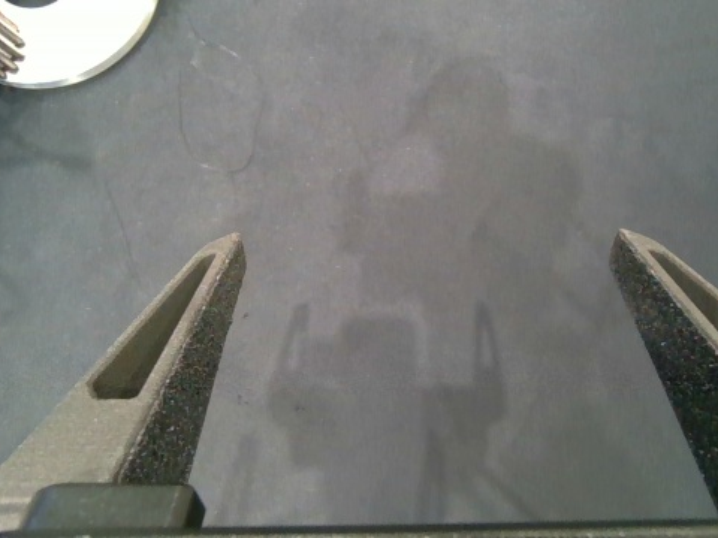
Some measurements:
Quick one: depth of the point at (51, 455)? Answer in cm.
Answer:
7.1
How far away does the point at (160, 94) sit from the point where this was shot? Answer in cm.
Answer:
28.9
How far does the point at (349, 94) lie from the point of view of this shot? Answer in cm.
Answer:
28.7
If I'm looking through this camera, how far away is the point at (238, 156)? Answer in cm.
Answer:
28.5
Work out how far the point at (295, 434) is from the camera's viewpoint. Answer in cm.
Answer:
27.0
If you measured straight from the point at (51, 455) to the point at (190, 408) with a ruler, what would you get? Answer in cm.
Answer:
2.6
